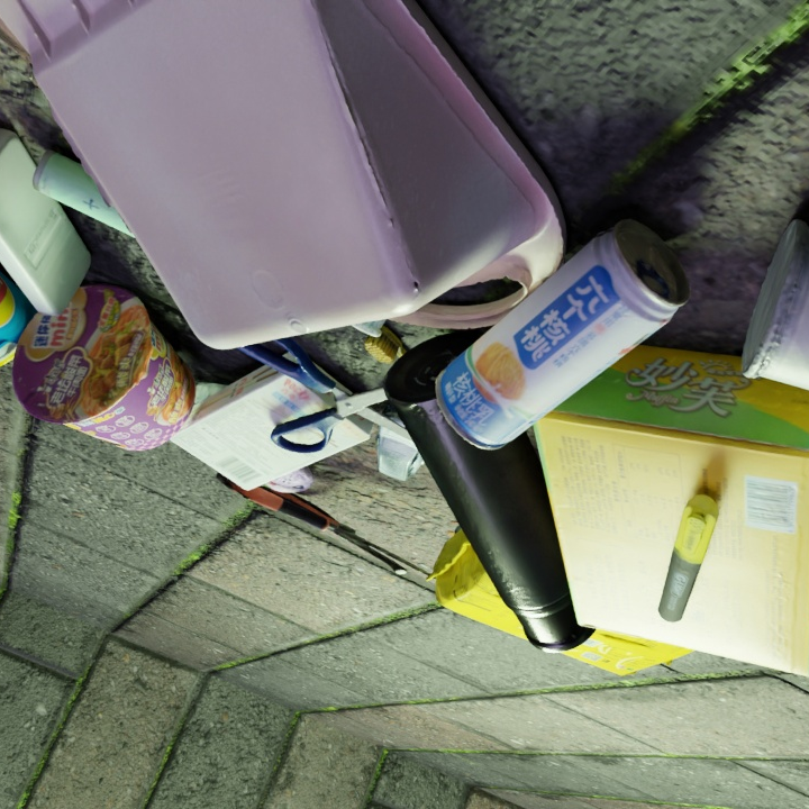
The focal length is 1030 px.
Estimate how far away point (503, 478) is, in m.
0.655
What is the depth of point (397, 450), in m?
0.763
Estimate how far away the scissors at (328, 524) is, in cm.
94.5
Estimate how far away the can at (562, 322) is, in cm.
51.4
